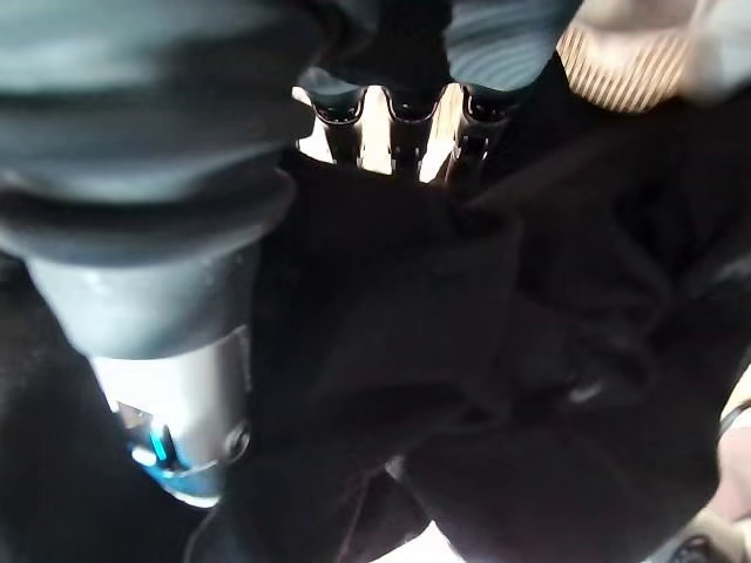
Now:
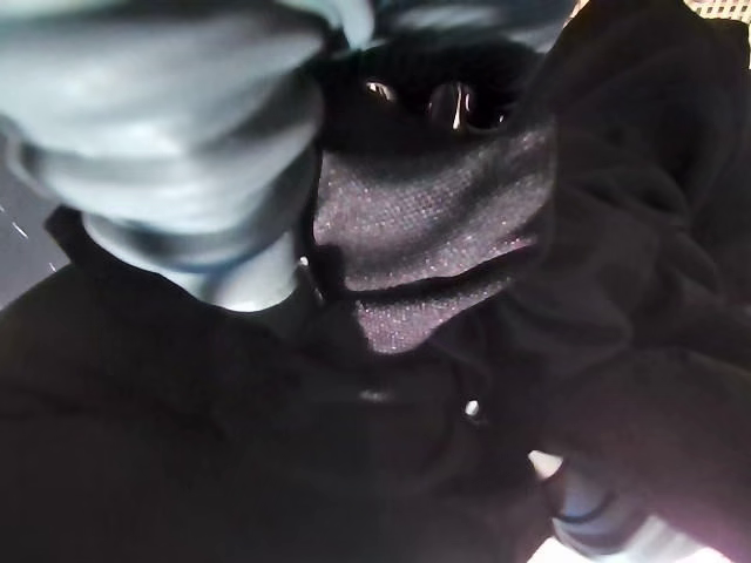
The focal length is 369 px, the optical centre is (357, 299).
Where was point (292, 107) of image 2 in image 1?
on the gripper
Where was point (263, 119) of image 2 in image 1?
on the gripper
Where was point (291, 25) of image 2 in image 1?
on the gripper
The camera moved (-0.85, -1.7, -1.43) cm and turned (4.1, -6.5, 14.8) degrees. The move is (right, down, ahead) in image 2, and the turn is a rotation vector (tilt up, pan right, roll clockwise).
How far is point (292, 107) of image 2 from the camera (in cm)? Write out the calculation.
In image 1: it moves with the camera, so can't triangulate
Estimated depth ≈ 5.5 cm
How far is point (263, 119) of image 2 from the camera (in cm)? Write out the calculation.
In image 1: it moves with the camera, so can't triangulate
Estimated depth ≈ 5.3 cm
